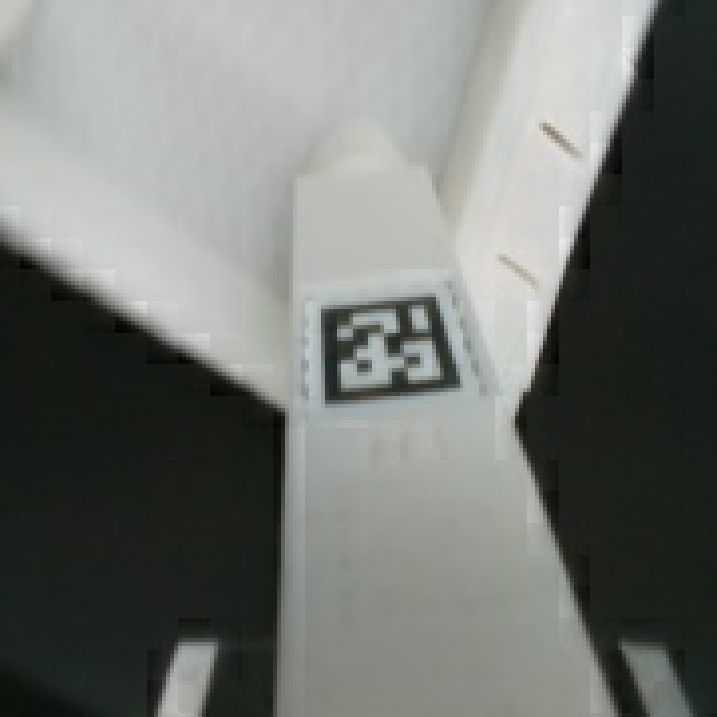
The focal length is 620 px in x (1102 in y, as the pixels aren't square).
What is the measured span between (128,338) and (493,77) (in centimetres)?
10.8

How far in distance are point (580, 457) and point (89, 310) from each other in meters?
0.150

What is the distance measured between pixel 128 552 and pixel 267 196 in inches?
3.05

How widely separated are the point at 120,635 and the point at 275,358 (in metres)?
0.078

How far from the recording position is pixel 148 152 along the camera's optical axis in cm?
16.7

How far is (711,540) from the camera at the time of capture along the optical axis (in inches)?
8.21

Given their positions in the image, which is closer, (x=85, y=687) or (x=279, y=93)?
(x=279, y=93)

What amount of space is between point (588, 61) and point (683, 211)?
61 mm

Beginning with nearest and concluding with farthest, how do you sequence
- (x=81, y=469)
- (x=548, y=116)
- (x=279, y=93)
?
1. (x=548, y=116)
2. (x=279, y=93)
3. (x=81, y=469)

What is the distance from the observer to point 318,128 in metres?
0.169

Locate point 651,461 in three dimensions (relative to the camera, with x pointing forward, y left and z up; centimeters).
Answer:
(20.0, -9.5, -1.9)

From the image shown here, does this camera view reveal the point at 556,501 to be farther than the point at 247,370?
Yes

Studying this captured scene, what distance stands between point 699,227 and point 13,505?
8.21 inches

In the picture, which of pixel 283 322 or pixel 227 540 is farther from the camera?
pixel 227 540

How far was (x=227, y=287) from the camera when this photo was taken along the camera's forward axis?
0.564 ft

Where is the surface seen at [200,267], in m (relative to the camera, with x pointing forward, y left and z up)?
(0.171, 0.043, 0.014)

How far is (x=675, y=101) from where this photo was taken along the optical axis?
6.93 inches

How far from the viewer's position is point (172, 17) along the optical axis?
16.0 centimetres

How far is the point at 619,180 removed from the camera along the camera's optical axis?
0.180 m

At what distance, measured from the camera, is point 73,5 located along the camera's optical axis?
0.159m

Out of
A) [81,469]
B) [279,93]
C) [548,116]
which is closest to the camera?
[548,116]

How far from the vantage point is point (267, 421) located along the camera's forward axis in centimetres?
18.8

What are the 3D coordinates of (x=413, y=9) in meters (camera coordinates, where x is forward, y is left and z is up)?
(0.163, -0.015, 0.051)
